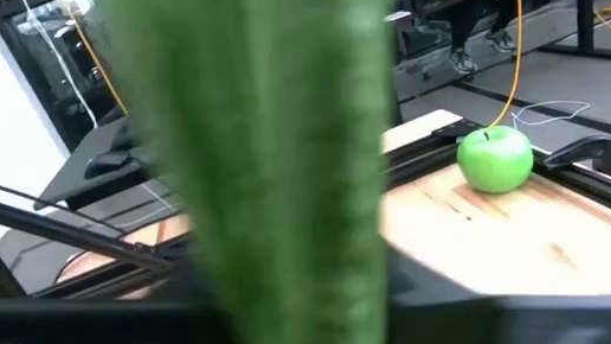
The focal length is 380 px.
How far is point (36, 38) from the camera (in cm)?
320.1
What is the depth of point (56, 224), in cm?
52.1
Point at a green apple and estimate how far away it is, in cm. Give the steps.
Pixel: (496, 159)
Edges: (495, 126), (495, 192)
Size in the image = 192 - 126 = 66 px
Physical size ~ 8.2 cm
Distance from the camera = focal length * physical size / size in the image = 380 * 8.2 / 66 = 47.2 cm
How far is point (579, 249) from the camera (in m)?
0.364
